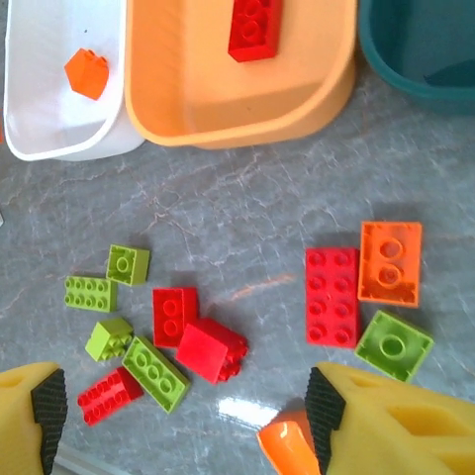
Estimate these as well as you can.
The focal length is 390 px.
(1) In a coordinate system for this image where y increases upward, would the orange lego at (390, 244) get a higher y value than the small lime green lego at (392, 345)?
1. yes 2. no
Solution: 1. yes
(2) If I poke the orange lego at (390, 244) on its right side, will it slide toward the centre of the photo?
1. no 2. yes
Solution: 2. yes
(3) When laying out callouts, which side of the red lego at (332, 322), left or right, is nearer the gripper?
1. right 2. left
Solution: 2. left
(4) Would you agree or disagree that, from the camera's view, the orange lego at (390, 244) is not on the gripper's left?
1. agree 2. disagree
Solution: 1. agree
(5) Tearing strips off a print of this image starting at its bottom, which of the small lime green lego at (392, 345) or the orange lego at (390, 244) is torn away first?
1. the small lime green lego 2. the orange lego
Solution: 1. the small lime green lego
